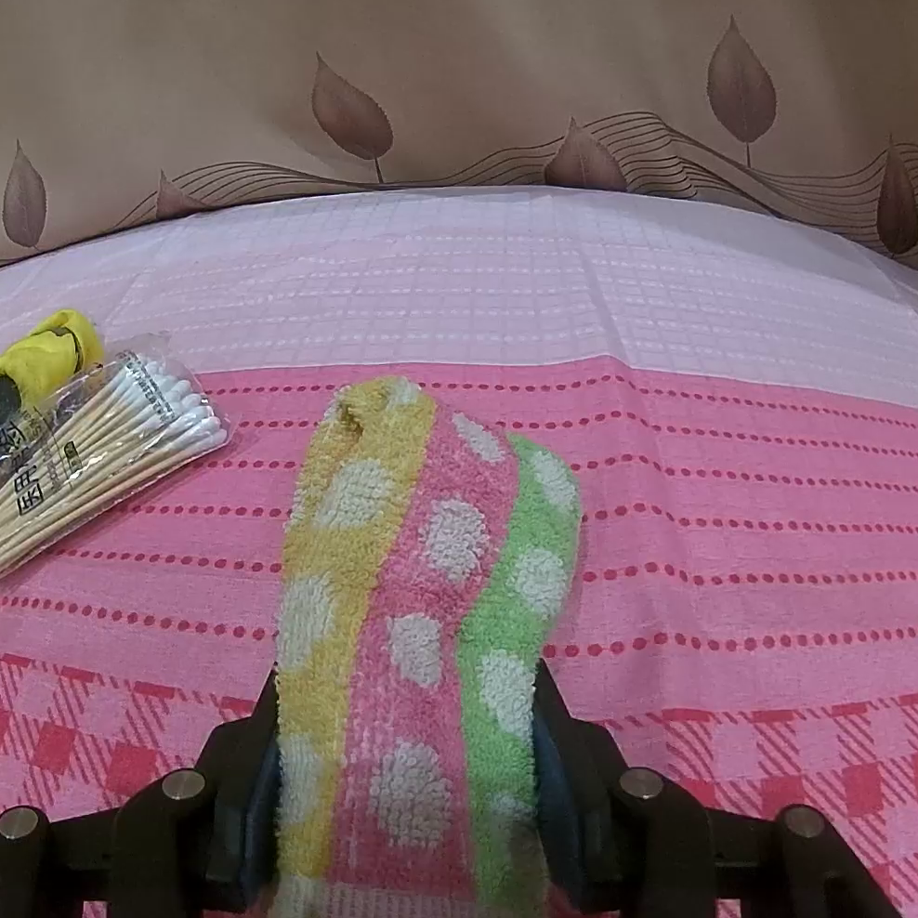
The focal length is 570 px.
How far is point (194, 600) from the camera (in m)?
0.146
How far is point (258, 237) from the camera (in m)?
0.308
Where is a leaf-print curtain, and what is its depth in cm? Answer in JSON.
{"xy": [409, 40], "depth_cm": 23.9}
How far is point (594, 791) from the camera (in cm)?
7.5
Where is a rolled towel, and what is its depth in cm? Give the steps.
Location: (420, 642)
Edge pixels: (277, 685), (531, 707)
Size in the image = √((531 − 277)² + (707 − 685)²) = 255 px
Physical size ≈ 4.3 cm
Distance = focal length × physical size ÷ size in the image = 570 × 4.3 ÷ 255 = 9.6 cm
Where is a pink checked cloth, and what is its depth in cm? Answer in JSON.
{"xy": [828, 642], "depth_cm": 11.9}
